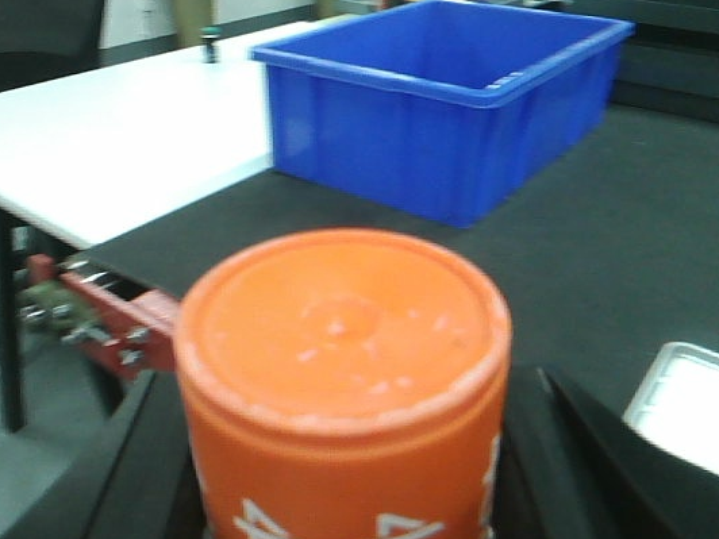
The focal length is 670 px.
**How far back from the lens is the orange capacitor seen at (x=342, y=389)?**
0.079 metres

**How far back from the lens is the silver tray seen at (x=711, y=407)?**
0.559 metres

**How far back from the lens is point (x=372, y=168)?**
0.849 metres

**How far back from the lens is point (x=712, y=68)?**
1.061 metres

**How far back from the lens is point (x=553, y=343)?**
0.629 metres

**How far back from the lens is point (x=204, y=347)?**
0.084 metres

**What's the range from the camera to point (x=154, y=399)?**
0.105 metres

